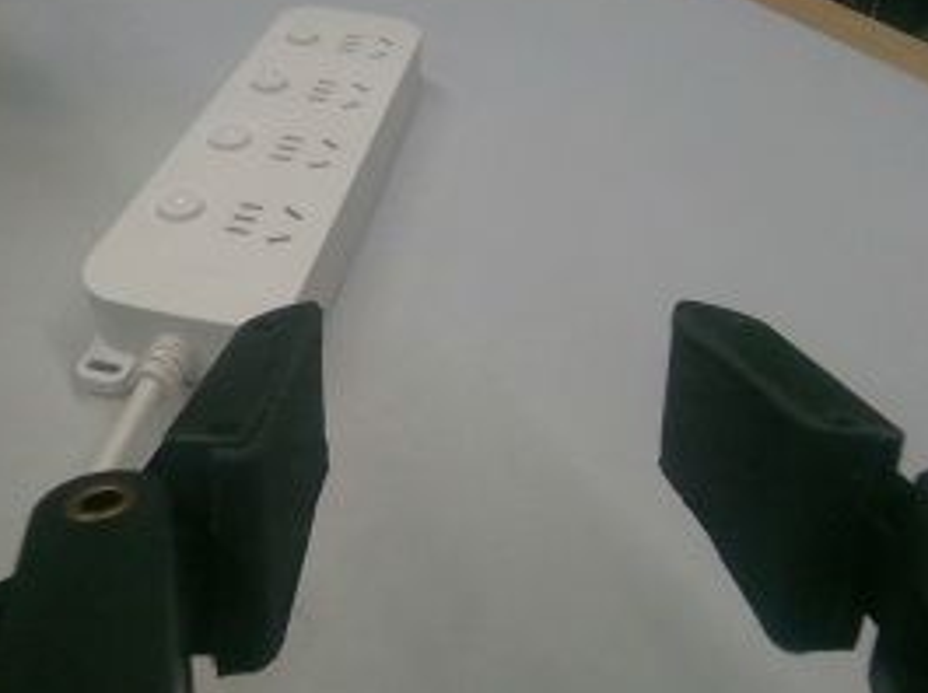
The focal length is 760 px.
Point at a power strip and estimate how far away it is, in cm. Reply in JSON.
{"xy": [229, 246], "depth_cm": 24.1}
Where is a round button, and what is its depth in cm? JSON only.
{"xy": [183, 204], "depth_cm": 25.1}
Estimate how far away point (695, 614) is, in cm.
20.0
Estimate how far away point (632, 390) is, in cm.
25.2
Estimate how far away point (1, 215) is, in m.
0.293
